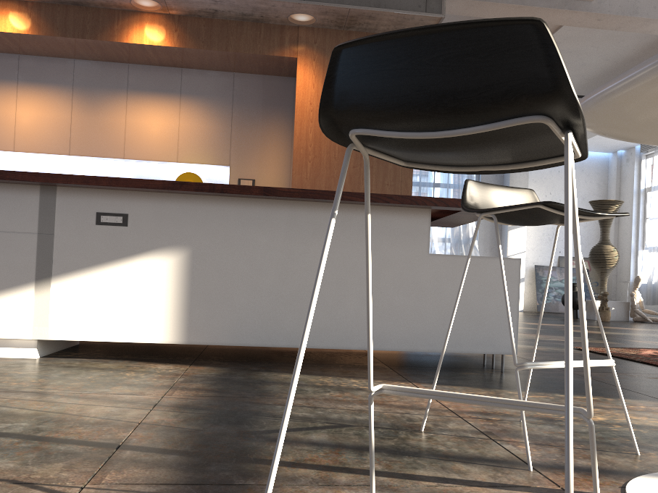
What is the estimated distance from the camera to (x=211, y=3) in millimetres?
5370

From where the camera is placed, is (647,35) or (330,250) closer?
(330,250)

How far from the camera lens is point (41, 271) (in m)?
3.37

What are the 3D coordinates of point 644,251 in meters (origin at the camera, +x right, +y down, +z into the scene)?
(7.00, 0.11, 14.08)

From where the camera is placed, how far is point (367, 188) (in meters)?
1.13

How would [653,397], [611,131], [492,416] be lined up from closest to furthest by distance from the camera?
[611,131], [492,416], [653,397]

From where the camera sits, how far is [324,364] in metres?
3.66

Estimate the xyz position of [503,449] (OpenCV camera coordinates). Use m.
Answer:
(0.52, 0.60, 1.86)

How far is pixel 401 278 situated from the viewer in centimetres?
356

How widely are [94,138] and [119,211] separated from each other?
2.93m

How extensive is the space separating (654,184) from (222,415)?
46.6 feet

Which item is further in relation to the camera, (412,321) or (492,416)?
(412,321)

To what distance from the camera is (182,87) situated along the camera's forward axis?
6.15 metres

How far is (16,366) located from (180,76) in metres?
3.75

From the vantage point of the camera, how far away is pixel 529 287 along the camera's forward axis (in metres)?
15.5

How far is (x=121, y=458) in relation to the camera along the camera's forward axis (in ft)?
5.30

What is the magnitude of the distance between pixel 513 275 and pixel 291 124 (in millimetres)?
3251

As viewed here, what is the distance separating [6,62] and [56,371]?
162 inches

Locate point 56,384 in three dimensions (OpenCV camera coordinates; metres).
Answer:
(-1.13, 0.57, 2.66)

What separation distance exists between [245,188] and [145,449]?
1873mm

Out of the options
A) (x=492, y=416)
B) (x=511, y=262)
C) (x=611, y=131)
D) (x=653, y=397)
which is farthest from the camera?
(x=511, y=262)

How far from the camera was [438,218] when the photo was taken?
178 inches

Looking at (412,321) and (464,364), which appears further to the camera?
(464,364)
